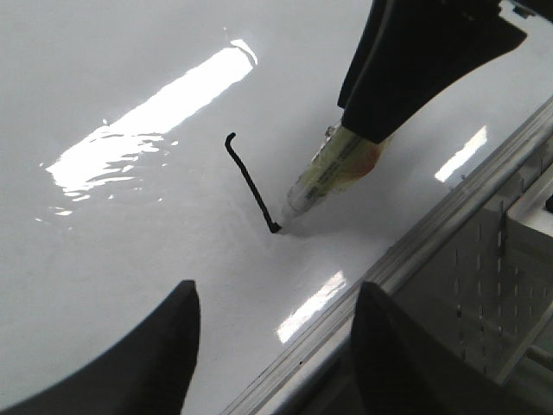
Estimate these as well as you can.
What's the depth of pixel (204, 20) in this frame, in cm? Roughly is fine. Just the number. 28
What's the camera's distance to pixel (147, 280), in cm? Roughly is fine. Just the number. 22
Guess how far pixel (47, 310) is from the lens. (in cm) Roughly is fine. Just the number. 21
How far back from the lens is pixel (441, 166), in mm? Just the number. 286
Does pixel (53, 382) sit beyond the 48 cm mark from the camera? nope
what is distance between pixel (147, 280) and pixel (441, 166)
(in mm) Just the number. 198
